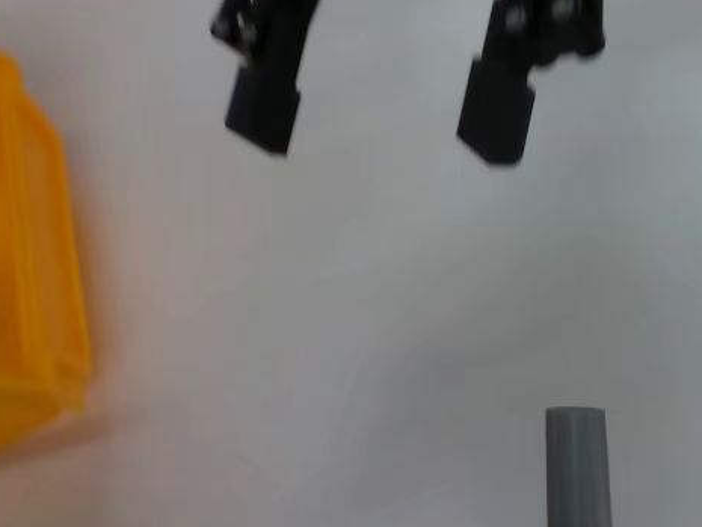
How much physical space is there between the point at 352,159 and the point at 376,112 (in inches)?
0.88

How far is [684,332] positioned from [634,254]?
3.2 cm

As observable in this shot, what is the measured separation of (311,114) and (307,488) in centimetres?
14.8

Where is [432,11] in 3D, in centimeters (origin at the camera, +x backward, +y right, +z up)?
(-37.7, 3.4, 10.4)

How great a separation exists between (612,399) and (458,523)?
0.06 meters

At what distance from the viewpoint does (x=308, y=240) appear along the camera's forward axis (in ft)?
1.15

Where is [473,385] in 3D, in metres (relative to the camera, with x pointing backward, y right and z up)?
(-0.316, 0.042, -0.042)

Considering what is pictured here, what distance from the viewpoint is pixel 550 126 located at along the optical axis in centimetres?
34.4

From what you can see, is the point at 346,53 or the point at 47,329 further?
the point at 346,53

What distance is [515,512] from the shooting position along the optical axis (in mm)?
298

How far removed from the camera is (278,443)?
32.4 cm

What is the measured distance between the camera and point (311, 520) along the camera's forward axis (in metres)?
0.31

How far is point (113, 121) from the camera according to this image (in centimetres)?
39.2

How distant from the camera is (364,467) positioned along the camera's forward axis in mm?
314

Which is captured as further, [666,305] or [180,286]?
[180,286]

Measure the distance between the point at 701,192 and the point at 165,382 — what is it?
0.20m

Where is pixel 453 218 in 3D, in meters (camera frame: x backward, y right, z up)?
(-0.340, 0.038, 0.017)

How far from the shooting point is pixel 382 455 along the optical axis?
0.31 meters

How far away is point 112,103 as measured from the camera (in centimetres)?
39.6
